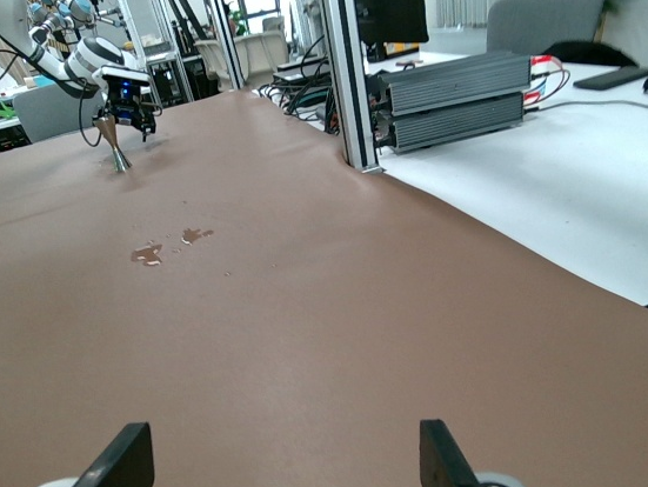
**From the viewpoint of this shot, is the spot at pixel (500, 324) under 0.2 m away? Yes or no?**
no

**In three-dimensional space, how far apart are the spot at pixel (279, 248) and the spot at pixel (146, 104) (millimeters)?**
About 806 mm.

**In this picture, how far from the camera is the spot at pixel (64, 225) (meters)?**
0.805 m, roughly.

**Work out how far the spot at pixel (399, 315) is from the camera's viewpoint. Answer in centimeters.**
41.6 cm from the camera.

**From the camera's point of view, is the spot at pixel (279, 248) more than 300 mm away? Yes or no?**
yes

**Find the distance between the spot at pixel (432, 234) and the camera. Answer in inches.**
Maybe 21.0 in.

